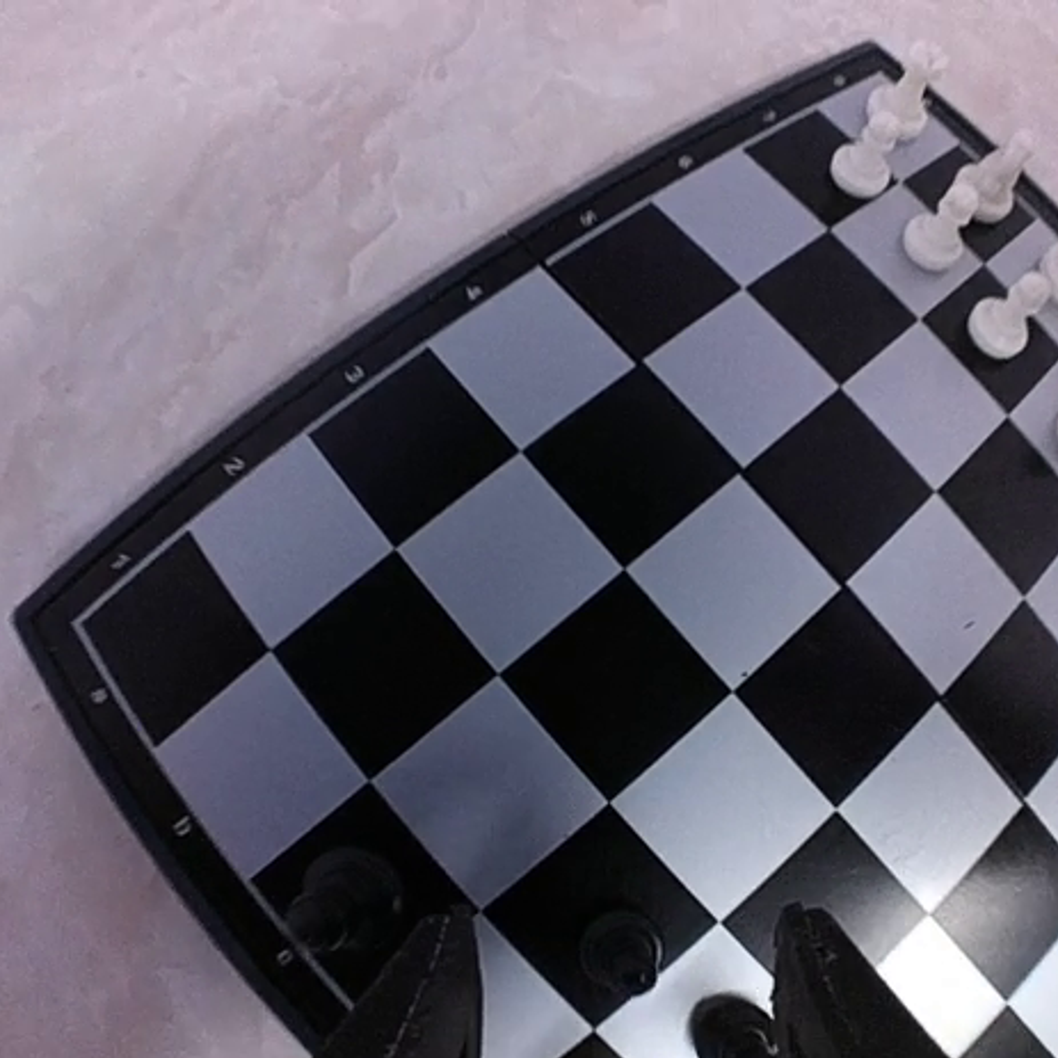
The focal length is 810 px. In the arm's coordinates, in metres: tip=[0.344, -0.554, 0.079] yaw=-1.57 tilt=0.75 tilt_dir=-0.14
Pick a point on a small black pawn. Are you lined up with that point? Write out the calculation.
Small black pawn: at (732, 1034)
Spot straight below the gripper: (591, 898)
Gap right in the image: about 0.025 m
Gap up in the image: about -0.027 m
Image right, in the arm's axes = (cos(yaw), sin(yaw)) = (cos(-1.57), sin(-1.57)) = (0.001, -1.000)
Image up, in the arm's axes = (-sin(yaw), cos(yaw)) = (1.000, 0.001)
Move = gap right * image right + gap up * image up = 0.025 * (0.001, -1.000) + (-0.027) * (1.000, 0.001) = (-0.027, -0.025) m
Goal = tip + move = (0.344, -0.554) + (-0.027, -0.025) = (0.317, -0.579) m
Length of the move = sqrt((-0.027)^2 + (-0.025)^2) = 0.037 m
Lined up (within 0.02 m)? 0.037 >= 0.02, so no
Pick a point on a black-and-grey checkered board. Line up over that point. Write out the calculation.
Black-and-grey checkered board: at (695, 595)
Spot straight below the gripper: (591, 898)
Gap right in the image: about 0.021 m
Gap up in the image: about 0.057 m
Image right, in the arm's axes = (cos(yaw), sin(yaw)) = (cos(-1.57), sin(-1.57)) = (0.001, -1.000)
Image up, in the arm's axes = (-sin(yaw), cos(yaw)) = (1.000, 0.001)
Move = gap right * image right + gap up * image up = 0.021 * (0.001, -1.000) + 0.057 * (1.000, 0.001) = (0.057, -0.021) m
Goal = tip + move = (0.344, -0.554) + (0.057, -0.021) = (0.401, -0.575) m
Length of the move = sqrt(0.057^2 + (-0.021)^2) = 0.061 m
Already lined up (within 0.02 m)? 0.061 >= 0.02, so no
